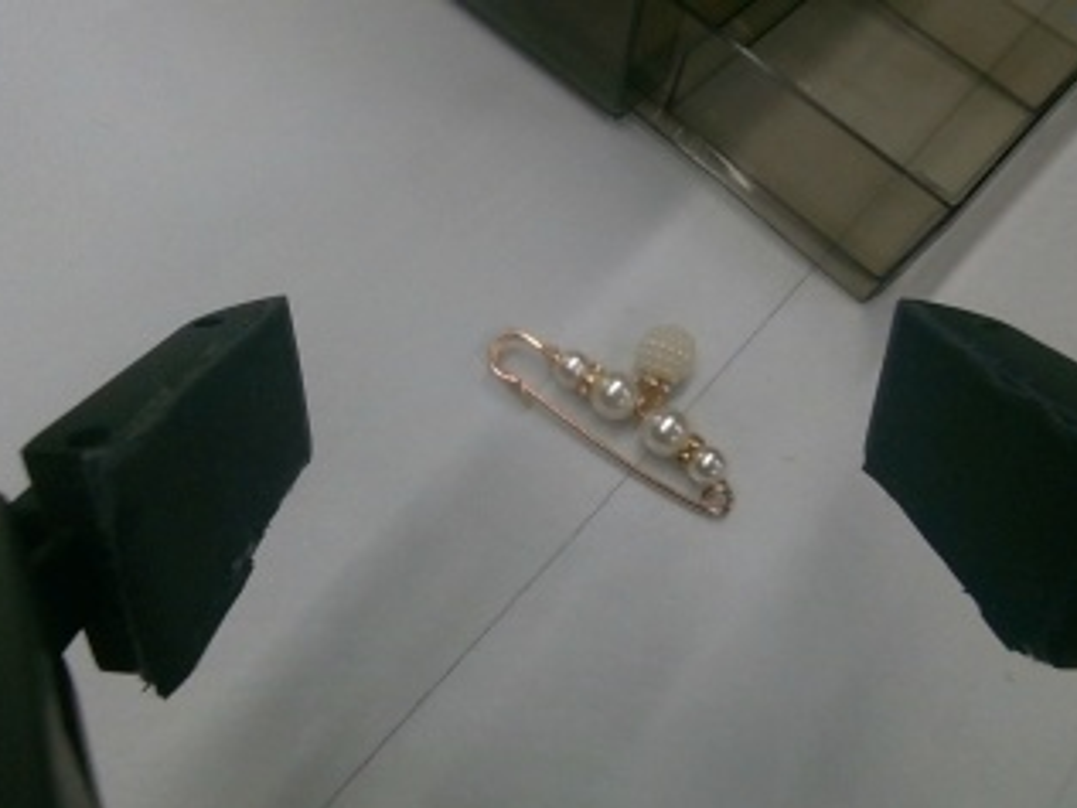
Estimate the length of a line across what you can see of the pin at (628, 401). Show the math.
Real span ≈ 2.9 cm
Edges: (595, 449), (679, 329)
Span in pixels = √((679 - 595)² + (449 - 329)²) = 146 px
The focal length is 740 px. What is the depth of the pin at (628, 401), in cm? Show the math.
Distance from the camera = focal length × real span / span in pixels = 740 × 2.9 / 146 = 14.7 cm
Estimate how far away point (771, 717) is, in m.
0.132
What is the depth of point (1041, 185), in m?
0.179
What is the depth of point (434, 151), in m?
0.174
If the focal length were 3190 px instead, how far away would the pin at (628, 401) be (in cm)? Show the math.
Distance from the camera = focal length × real span / span in pixels = 3190 × 2.9 / 146 = 63.4 cm
